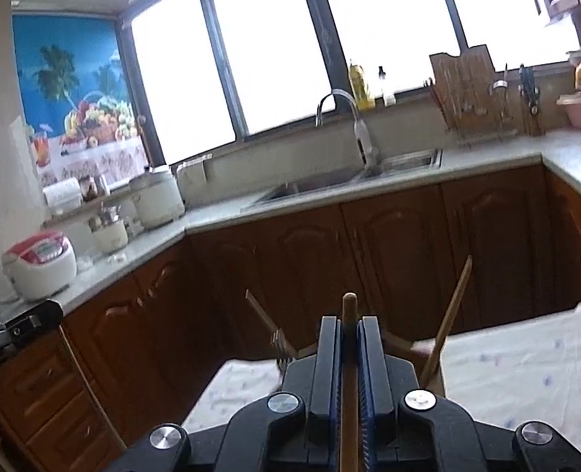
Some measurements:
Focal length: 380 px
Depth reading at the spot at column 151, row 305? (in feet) 4.6
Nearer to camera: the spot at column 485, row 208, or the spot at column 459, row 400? spot at column 459, row 400
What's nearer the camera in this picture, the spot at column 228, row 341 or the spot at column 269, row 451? spot at column 269, row 451
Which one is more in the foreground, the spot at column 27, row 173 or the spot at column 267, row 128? spot at column 27, row 173
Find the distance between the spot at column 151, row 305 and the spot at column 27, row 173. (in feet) 3.0
